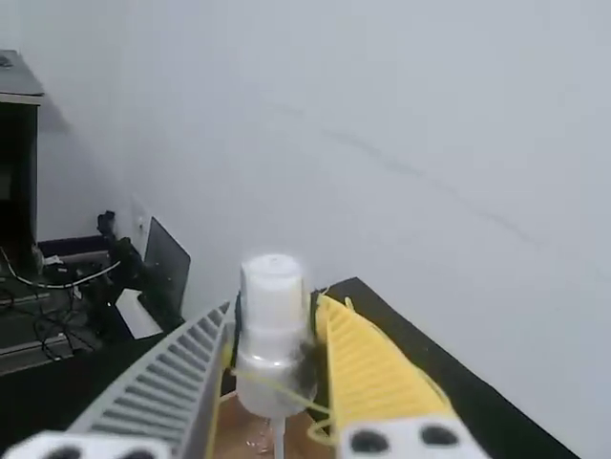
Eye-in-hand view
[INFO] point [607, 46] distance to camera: 42.7 centimetres
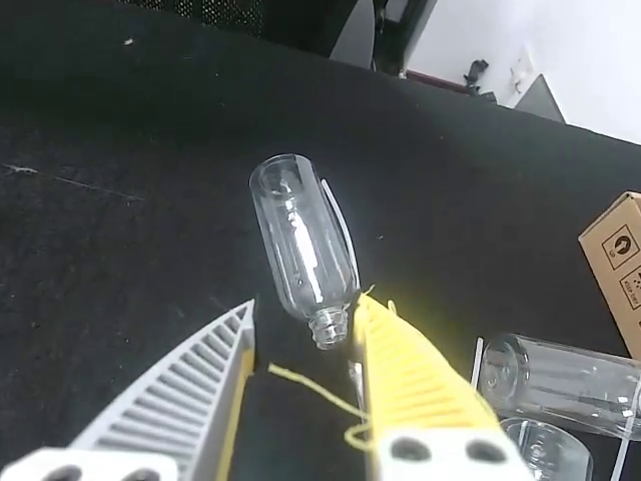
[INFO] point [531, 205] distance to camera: 38.2 centimetres
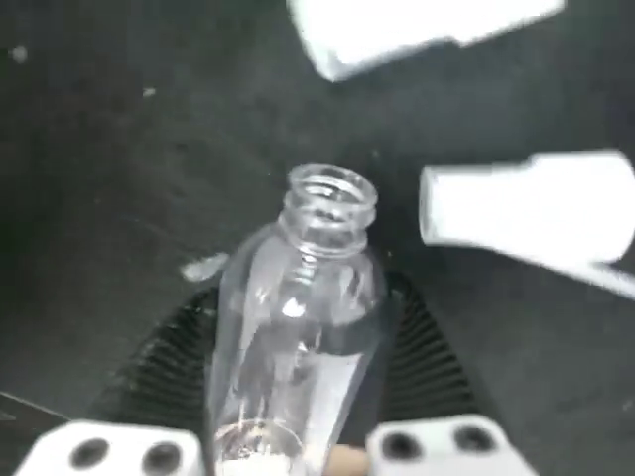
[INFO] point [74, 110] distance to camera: 10.6 centimetres
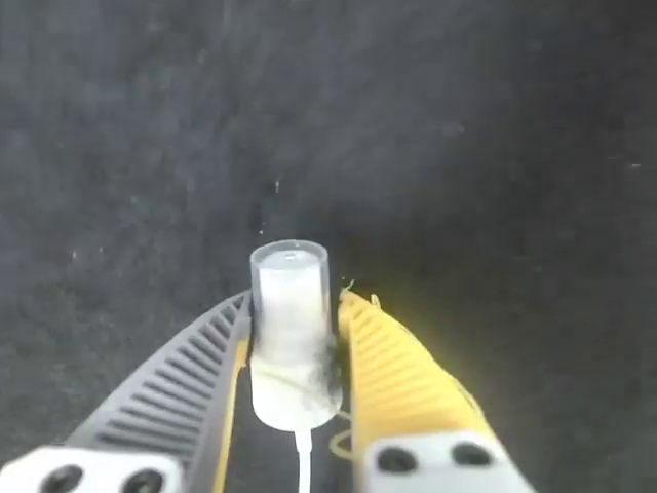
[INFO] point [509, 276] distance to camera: 14.4 centimetres
